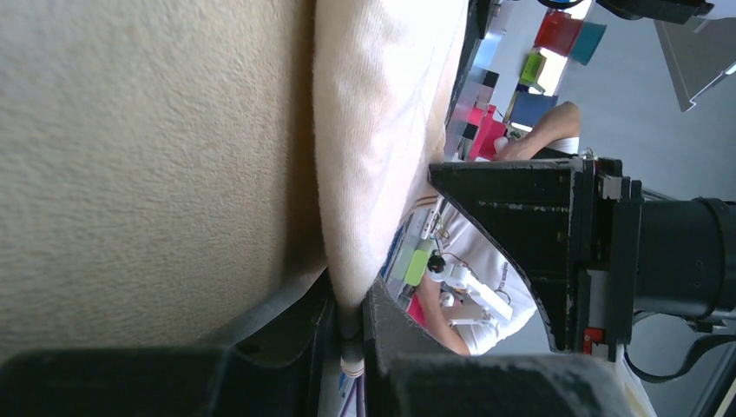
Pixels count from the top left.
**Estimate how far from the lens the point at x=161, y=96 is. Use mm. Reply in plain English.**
From the viewpoint of this photo, the point at x=161, y=96 is 48 mm away.

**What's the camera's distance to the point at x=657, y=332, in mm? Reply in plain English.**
The depth of the point at x=657, y=332 is 2449 mm.

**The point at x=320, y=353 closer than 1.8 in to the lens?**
Nope.

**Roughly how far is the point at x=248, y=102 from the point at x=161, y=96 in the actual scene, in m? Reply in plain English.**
The segment joining the point at x=248, y=102 and the point at x=161, y=96 has a length of 0.020 m.

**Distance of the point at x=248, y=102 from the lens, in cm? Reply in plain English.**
In this image, the depth of the point at x=248, y=102 is roughly 6.6 cm.

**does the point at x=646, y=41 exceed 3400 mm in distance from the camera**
Nope.

